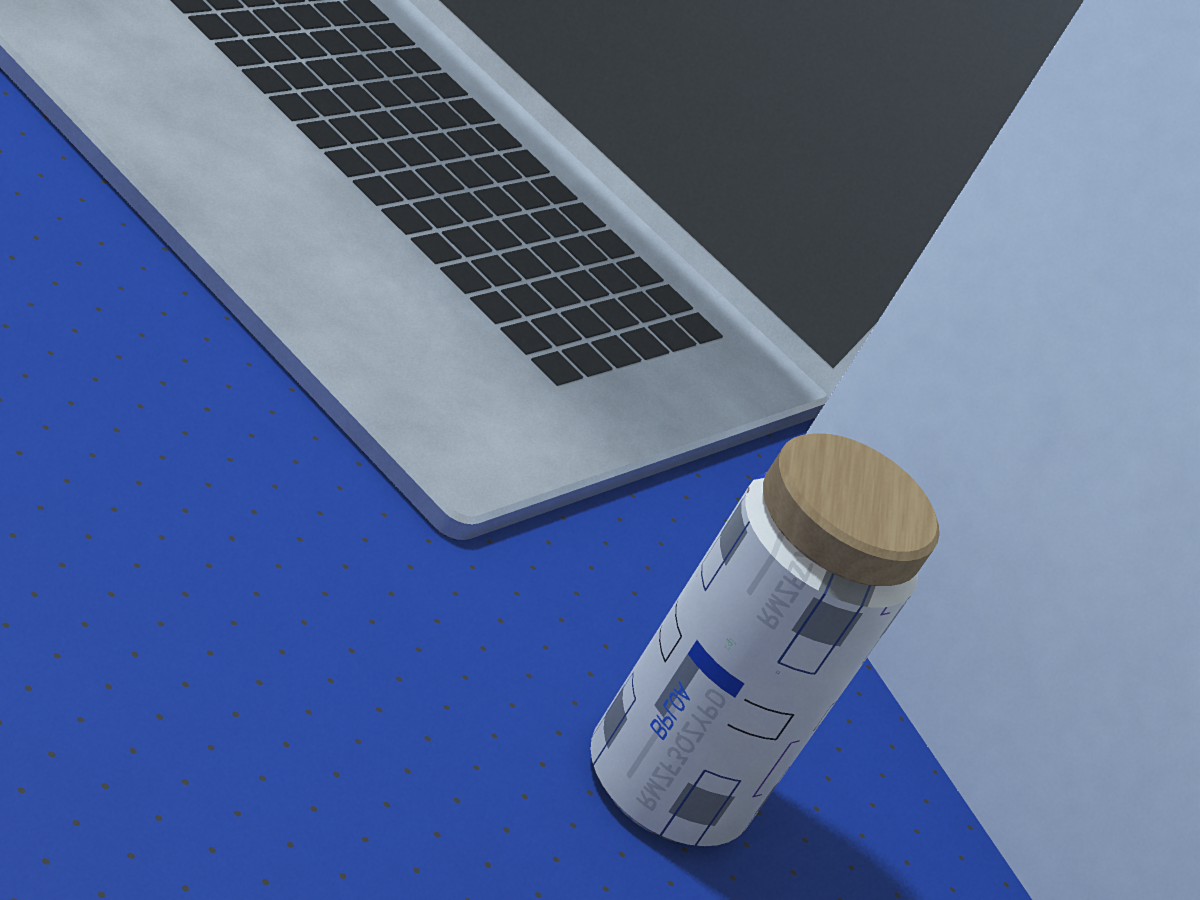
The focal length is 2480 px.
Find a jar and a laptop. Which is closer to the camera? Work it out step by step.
Jar: pixel (764, 639), depth ≈ 76.9 cm
Laptop: pixel (540, 204), depth ≈ 107.9 cm
Depths: 76.9 < 107.9
Answer: jar
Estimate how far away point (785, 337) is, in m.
1.08
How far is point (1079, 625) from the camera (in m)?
0.87
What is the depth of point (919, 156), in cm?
107.4
